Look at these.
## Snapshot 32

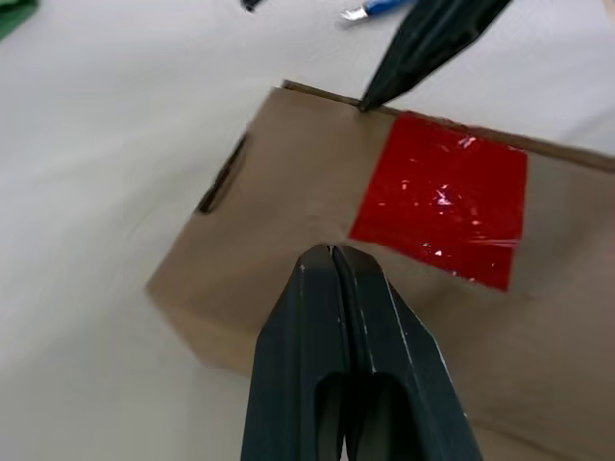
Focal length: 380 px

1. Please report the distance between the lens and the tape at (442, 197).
Looks like 11.1 cm.
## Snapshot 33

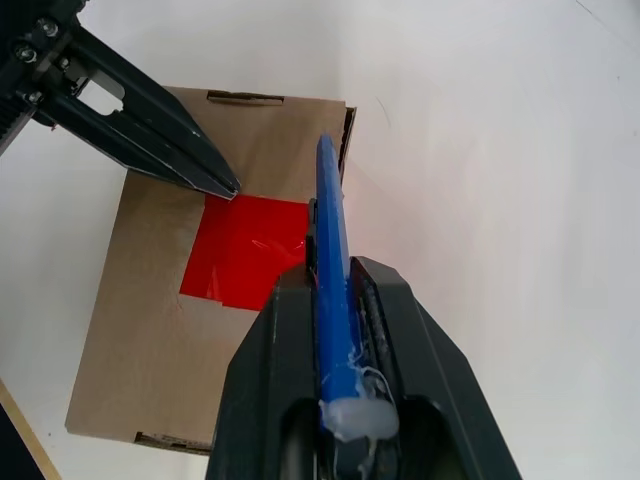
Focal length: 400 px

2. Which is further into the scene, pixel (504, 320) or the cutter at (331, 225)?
It would be pixel (504, 320).
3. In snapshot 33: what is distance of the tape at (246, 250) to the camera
About 15.5 cm from the camera.
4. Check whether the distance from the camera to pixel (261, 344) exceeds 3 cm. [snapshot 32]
Yes.
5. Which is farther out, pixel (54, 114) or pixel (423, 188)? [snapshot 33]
Pixel (423, 188) is more distant.
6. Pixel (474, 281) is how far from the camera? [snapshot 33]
The camera is 20.2 cm from pixel (474, 281).
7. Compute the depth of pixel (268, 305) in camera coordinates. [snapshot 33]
Pixel (268, 305) sits about 7.3 cm away.
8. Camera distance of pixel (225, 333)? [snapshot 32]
Roughly 9.8 cm.
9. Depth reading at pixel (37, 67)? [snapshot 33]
Pixel (37, 67) sits about 12.6 cm away.
